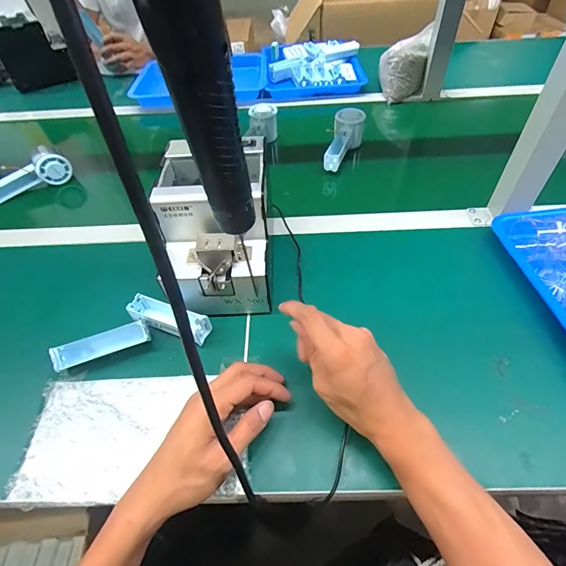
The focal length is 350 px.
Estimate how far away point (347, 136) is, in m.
0.652
